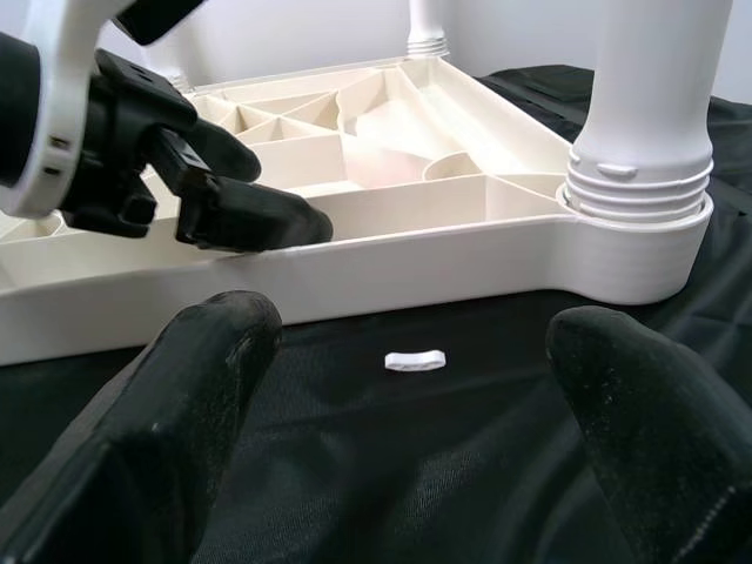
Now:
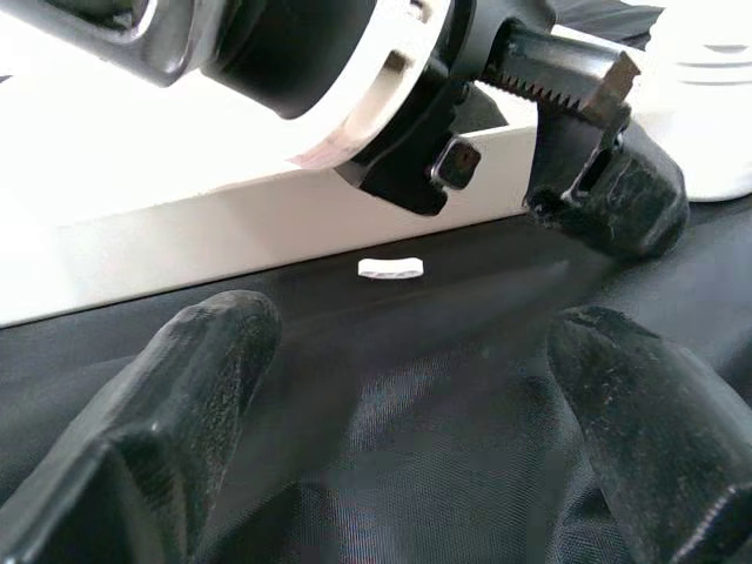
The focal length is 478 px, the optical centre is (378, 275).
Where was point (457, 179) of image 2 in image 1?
moved
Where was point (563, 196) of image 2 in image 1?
moved
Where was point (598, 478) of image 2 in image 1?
on the gripper
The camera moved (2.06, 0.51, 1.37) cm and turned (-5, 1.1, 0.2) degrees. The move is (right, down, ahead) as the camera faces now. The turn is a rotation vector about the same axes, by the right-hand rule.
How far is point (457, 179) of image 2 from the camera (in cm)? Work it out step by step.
In image 1: it moved, so can't triangulate
Depth by eye ≈ 11.9 cm
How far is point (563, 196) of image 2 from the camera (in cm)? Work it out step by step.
In image 1: it moved, so can't triangulate
Depth by eye ≈ 11.6 cm
